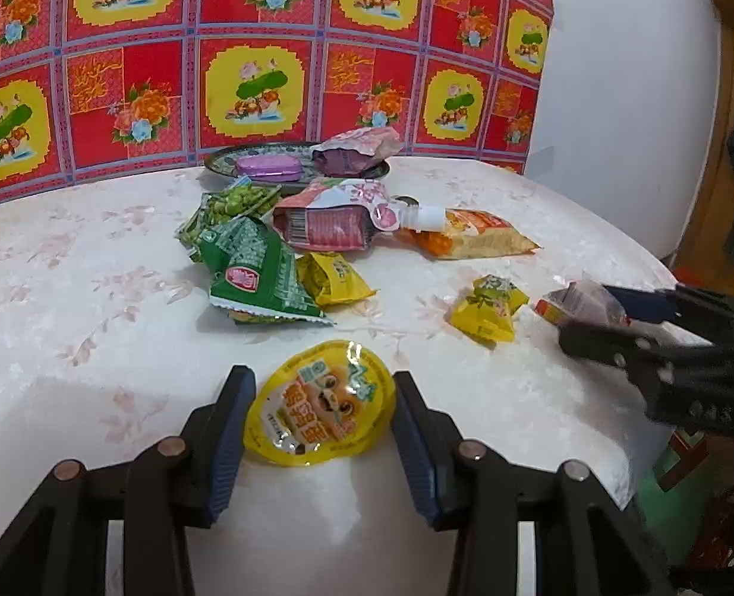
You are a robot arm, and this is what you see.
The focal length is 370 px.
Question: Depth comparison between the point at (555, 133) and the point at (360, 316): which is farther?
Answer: point at (555, 133)

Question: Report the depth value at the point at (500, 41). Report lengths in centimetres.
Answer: 43.7

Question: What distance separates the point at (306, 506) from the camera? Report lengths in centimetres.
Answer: 9.5

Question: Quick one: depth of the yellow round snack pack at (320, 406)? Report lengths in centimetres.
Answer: 10.7

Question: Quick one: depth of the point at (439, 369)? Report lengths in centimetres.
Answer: 14.9

